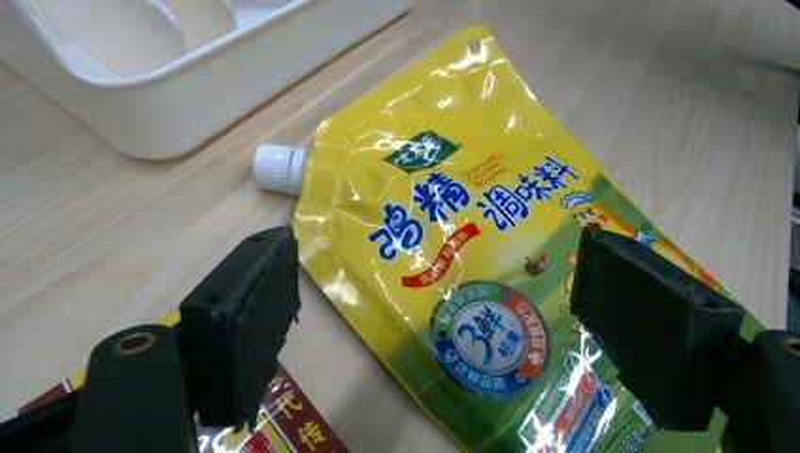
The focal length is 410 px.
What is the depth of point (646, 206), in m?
0.217
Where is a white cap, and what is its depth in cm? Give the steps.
Pixel: (282, 168)
Endpoints: (252, 164), (303, 172)
Size in the image = sqrt((303 - 252)**2 + (172 - 164)**2) = 52 px
True size ~ 2.1 cm
Depth = focal length * true size / size in the image = 410 * 2.1 / 52 = 16.6 cm
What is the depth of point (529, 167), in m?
0.196
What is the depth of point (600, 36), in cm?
30.4
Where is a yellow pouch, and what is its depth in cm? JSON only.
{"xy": [482, 255], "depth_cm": 16.2}
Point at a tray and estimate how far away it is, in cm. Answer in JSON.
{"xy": [142, 93], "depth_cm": 14.5}
